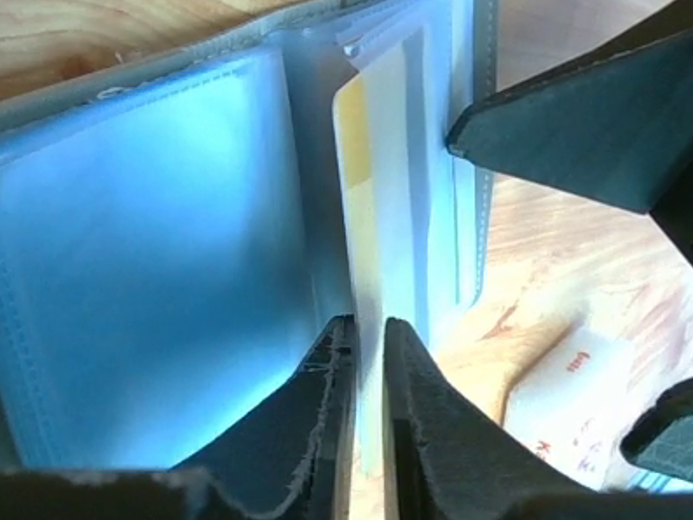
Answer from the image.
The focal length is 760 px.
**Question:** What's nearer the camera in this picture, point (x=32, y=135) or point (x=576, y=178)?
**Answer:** point (x=32, y=135)

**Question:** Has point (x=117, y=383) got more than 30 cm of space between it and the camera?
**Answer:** no

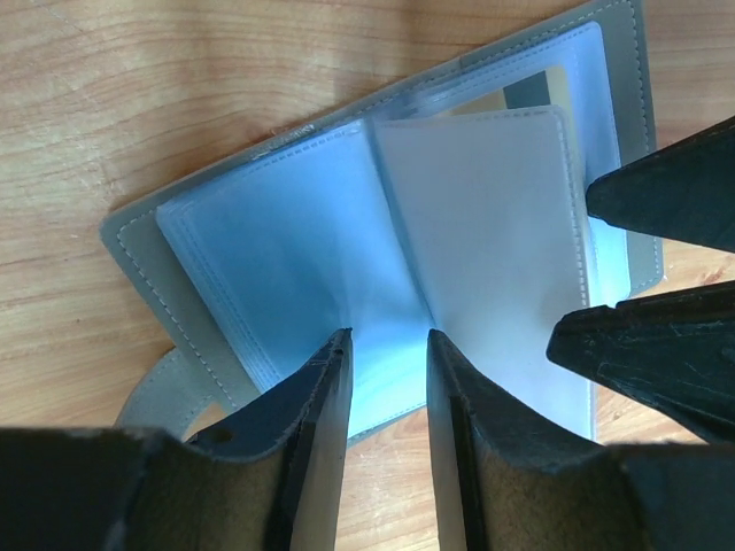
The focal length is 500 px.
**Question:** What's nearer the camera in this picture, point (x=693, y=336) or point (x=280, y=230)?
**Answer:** point (x=693, y=336)

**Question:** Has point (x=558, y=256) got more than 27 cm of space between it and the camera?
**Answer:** no

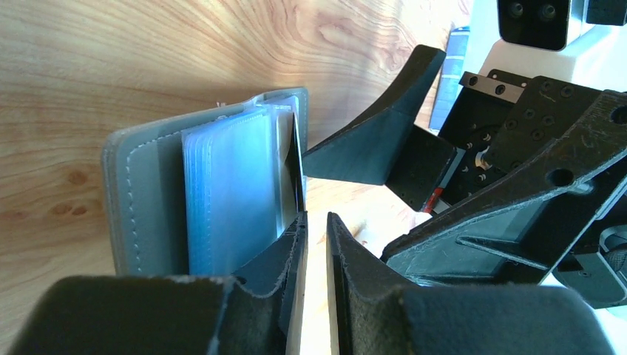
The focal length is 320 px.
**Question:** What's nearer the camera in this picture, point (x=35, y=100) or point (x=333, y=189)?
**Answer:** point (x=35, y=100)

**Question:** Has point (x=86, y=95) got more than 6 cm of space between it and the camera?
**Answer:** yes

